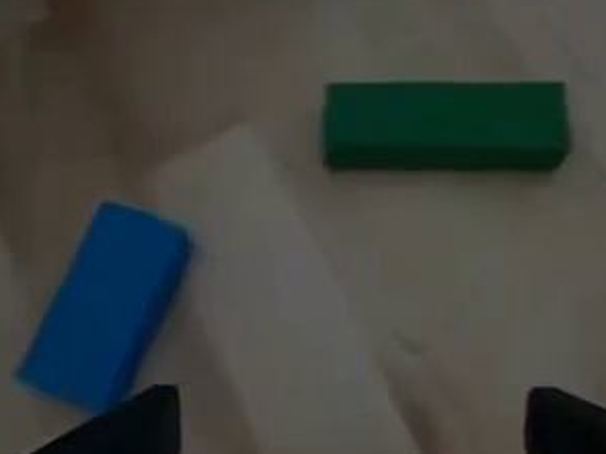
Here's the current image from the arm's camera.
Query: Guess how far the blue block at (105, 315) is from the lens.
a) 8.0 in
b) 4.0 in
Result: a
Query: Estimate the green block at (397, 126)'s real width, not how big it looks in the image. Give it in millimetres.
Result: 26 mm
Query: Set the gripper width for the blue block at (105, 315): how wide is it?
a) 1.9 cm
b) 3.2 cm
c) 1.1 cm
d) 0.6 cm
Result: b
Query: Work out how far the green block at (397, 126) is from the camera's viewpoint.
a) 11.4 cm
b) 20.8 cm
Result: b
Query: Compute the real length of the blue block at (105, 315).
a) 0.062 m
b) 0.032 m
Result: a
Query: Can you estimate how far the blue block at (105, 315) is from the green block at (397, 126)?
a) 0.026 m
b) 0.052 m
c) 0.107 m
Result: c
